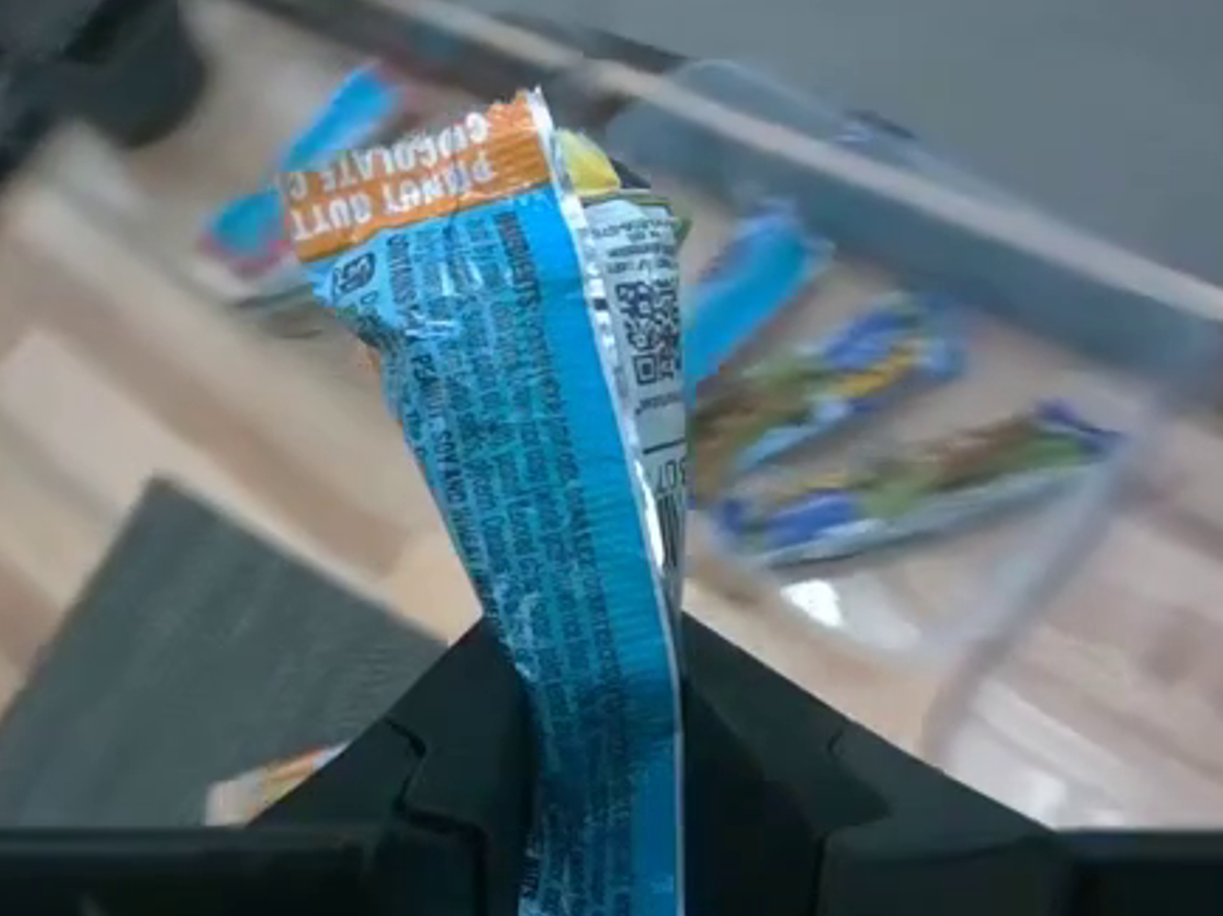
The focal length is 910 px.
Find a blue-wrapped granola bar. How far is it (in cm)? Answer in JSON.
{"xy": [536, 418], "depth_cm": 7.9}
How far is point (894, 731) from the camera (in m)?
0.31
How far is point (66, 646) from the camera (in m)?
0.42
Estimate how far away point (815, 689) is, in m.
0.32
